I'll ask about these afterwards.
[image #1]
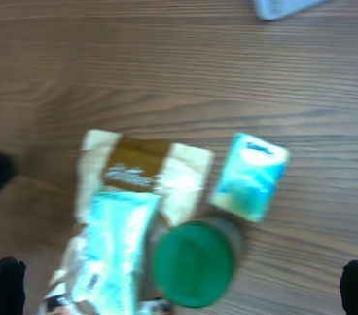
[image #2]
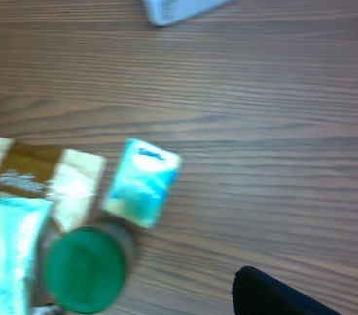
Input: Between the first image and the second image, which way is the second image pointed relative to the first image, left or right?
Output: Right.
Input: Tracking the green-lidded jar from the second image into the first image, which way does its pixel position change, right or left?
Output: Right.
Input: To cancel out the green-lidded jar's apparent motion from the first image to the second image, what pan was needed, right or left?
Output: Left.
